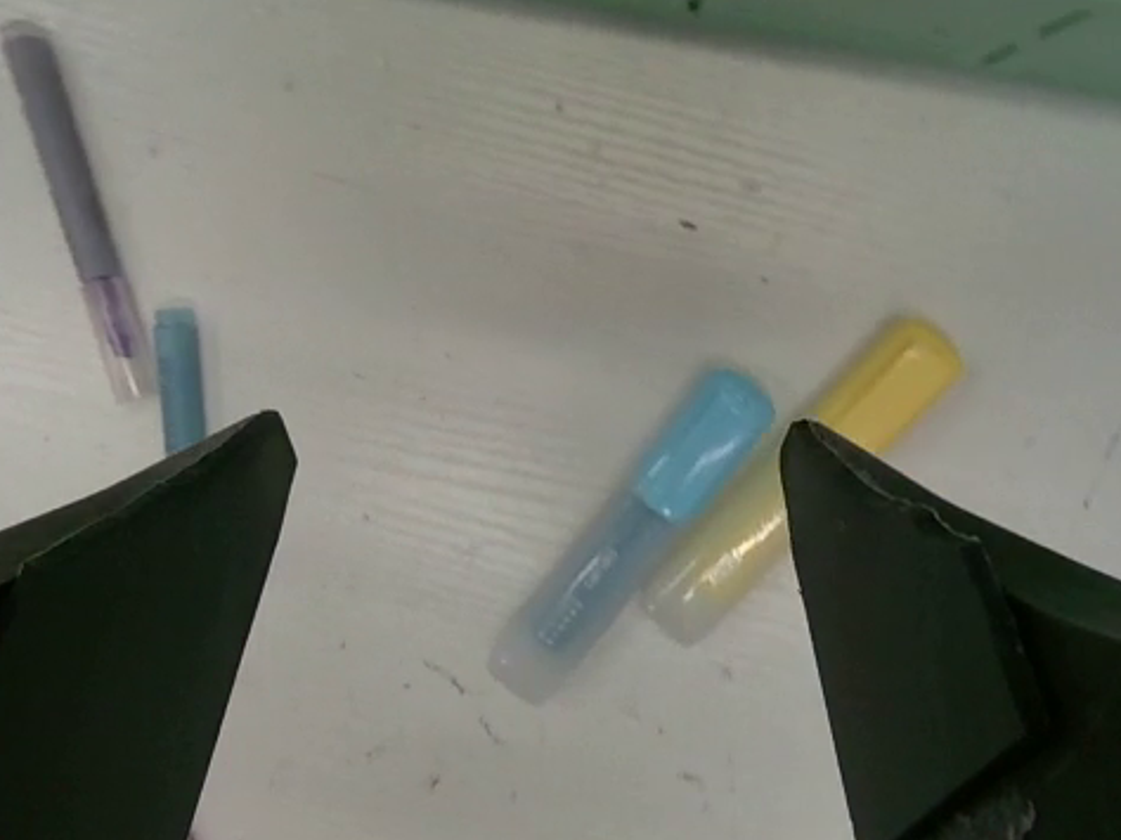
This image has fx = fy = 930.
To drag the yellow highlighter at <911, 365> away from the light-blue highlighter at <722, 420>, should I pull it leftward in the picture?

no

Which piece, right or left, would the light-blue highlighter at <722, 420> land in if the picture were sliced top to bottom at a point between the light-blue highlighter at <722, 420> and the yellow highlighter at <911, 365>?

left

